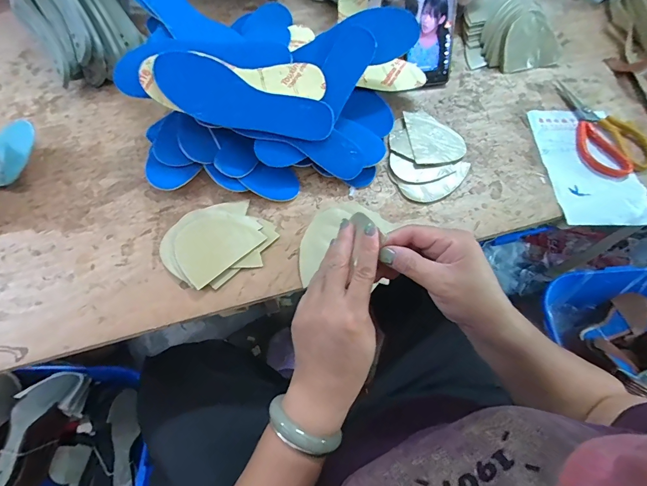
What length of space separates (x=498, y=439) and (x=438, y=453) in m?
0.041

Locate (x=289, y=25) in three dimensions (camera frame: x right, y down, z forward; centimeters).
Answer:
(-5.6, -35.8, 57.0)

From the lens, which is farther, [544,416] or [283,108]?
[283,108]

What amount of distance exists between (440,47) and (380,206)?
0.301 m

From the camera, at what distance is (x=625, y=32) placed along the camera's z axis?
61.3 centimetres

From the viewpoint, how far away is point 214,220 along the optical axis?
17.63 inches

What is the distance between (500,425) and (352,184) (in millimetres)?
339

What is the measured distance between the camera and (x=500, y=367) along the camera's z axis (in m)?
0.339

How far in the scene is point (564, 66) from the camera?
0.586 metres

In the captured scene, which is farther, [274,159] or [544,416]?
[274,159]

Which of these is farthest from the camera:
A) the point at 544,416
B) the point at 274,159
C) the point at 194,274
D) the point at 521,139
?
the point at 521,139

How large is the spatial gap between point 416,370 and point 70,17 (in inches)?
29.88

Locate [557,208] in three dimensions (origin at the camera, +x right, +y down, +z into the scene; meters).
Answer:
(0.322, -0.047, 0.476)

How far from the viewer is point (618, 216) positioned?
0.467 m

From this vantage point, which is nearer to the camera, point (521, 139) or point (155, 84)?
point (155, 84)

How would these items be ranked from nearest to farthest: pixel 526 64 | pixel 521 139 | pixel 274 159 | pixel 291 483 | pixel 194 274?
pixel 291 483 → pixel 194 274 → pixel 274 159 → pixel 521 139 → pixel 526 64

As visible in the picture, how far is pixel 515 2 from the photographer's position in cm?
60.3

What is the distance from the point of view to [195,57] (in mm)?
433

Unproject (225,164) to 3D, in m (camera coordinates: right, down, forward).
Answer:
(-0.136, -0.109, 0.481)

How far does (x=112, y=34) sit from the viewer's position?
555mm

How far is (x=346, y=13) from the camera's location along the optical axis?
0.604 meters

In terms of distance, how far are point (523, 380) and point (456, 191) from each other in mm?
259

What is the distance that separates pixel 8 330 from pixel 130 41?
463 millimetres
